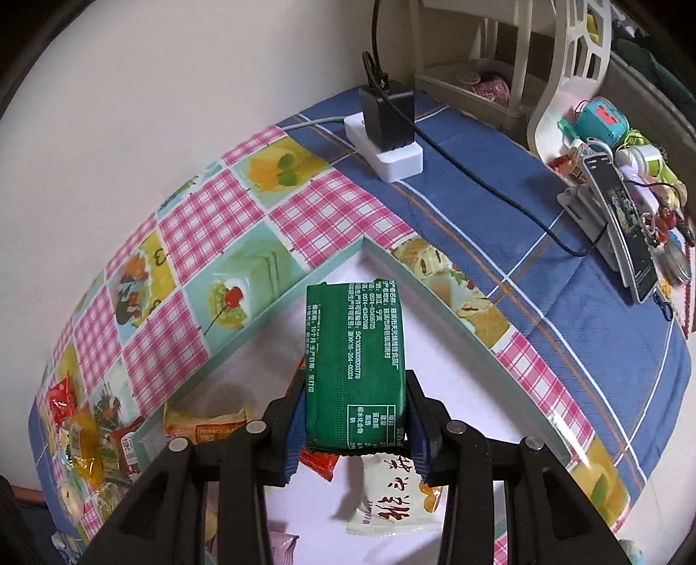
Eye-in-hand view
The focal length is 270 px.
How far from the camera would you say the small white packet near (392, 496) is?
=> Depth: 14.1 cm.
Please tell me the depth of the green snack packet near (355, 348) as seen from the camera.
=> The camera is 10.4 cm from the green snack packet near (355, 348).
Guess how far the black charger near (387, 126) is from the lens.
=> Roughly 21.0 cm.
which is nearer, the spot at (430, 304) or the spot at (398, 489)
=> That would be the spot at (398, 489).
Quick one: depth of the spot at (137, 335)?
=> I'd say 24.4 cm.
